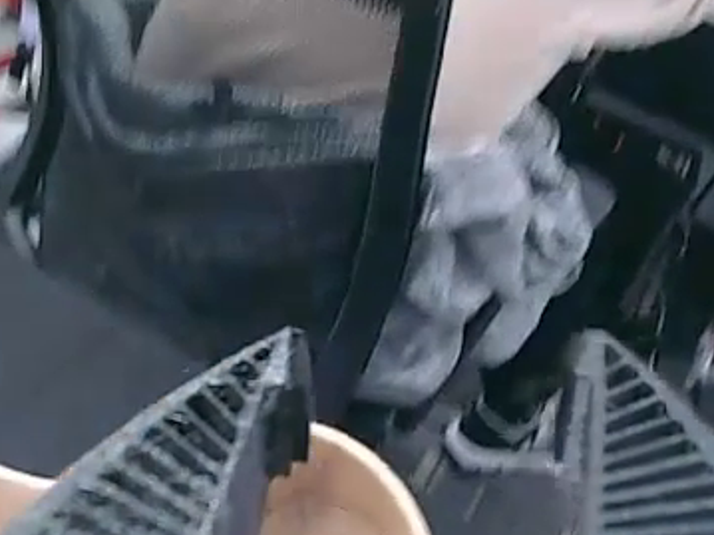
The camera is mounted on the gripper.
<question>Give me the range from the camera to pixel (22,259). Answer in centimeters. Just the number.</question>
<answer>56.2</answer>
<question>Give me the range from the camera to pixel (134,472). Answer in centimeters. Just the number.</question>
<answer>10.2</answer>
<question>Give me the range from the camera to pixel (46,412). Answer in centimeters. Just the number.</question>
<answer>48.5</answer>
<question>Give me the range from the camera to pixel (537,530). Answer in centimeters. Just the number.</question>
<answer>150.5</answer>
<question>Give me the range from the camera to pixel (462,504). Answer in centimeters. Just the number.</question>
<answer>150.1</answer>
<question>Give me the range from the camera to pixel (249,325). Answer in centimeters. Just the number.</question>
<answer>85.3</answer>
